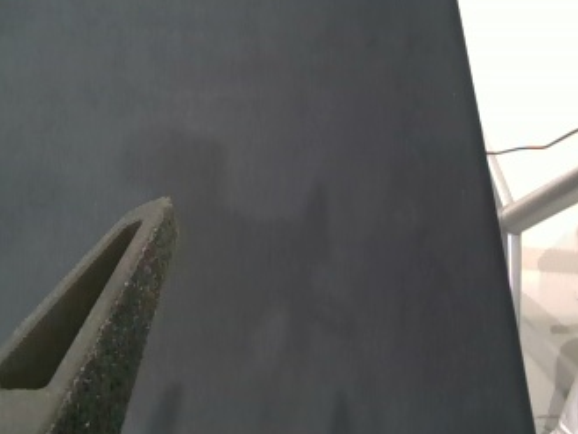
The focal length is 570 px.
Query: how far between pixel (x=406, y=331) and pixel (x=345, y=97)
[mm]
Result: approximately 179 millimetres
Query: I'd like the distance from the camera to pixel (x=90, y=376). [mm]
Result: approximately 84 millimetres
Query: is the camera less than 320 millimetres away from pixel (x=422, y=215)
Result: no
